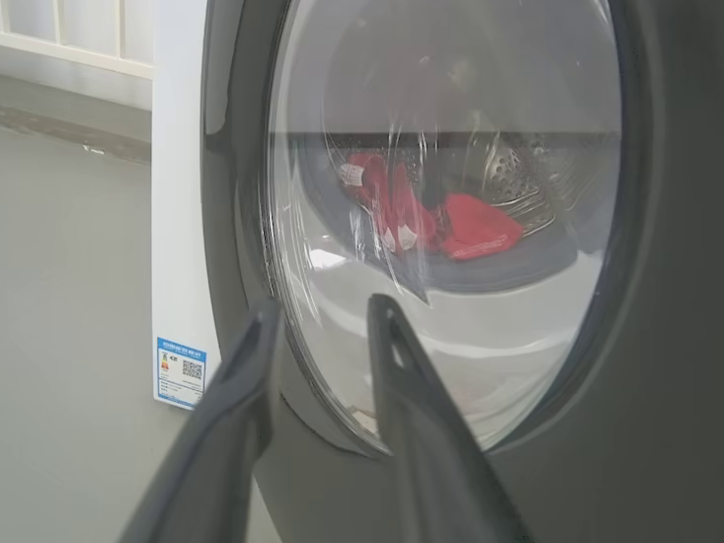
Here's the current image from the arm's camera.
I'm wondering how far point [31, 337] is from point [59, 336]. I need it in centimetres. 4.1 centimeters.
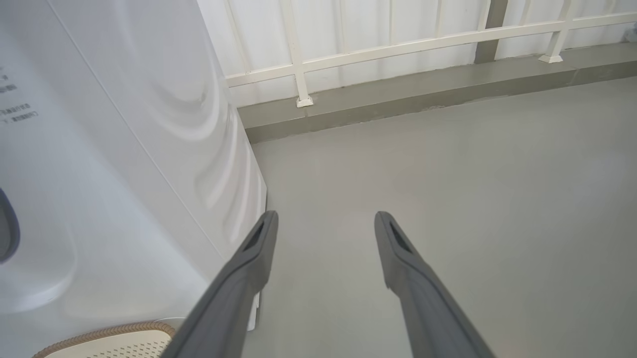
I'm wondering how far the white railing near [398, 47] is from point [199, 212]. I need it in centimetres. 95.9 centimeters.
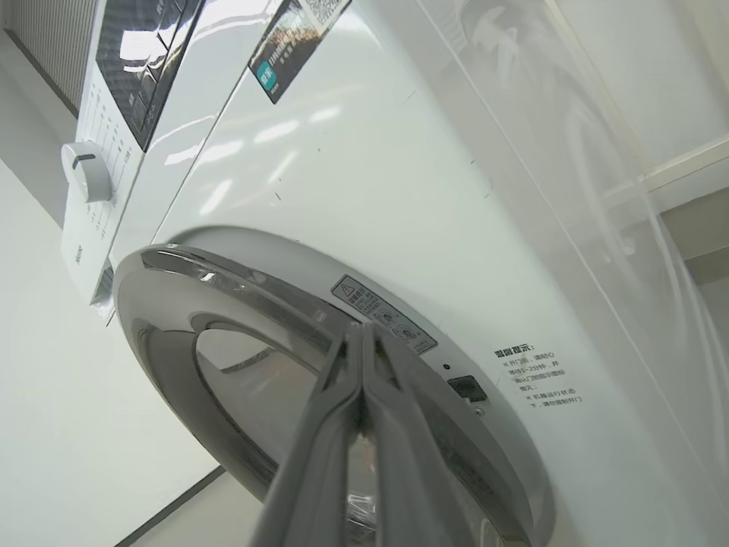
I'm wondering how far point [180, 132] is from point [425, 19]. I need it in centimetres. 16.6 centimeters.
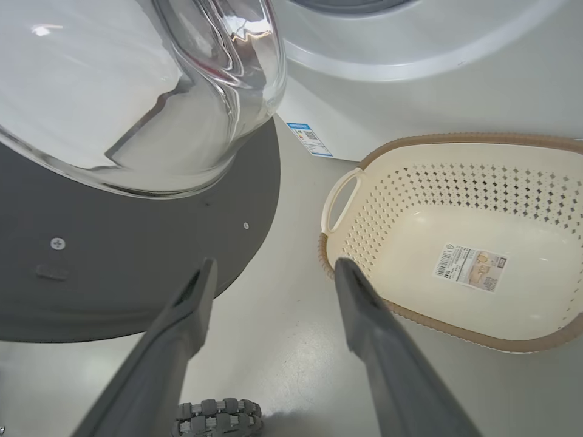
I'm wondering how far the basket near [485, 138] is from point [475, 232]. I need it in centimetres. 15.5 centimeters.
